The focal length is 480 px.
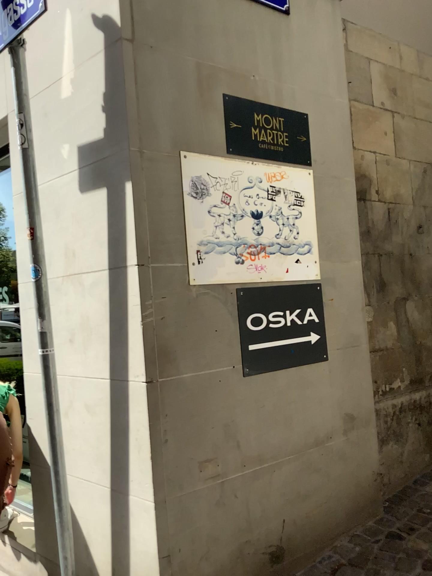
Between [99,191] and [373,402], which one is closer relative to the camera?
[99,191]

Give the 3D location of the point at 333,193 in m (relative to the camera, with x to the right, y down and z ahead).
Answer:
(0.63, -0.50, 2.59)

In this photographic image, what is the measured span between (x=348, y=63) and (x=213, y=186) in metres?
1.48

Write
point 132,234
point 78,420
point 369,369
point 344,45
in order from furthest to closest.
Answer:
point 344,45 → point 369,369 → point 78,420 → point 132,234

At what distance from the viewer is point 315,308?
96.2 inches

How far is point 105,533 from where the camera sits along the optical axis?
81.3 inches

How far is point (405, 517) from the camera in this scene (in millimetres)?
2512

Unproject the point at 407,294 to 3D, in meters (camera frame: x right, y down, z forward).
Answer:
(1.21, 0.05, 3.05)

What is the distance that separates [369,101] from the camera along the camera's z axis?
299 cm

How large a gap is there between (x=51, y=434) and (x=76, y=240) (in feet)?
3.00

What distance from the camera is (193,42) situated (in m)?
2.11

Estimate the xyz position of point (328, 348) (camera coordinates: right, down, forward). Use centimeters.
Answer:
(58, 32, 248)

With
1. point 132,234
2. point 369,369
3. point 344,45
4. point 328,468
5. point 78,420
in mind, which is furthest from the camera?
point 344,45

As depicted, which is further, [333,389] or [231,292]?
[333,389]

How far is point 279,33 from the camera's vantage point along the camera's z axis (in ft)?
7.96

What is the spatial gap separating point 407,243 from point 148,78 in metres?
1.98

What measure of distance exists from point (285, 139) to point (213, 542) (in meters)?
1.88

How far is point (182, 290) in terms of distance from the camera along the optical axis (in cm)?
198

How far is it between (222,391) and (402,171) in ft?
6.65

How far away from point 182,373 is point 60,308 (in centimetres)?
71

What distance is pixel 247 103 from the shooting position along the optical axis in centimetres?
227

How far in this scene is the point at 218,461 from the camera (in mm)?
2029
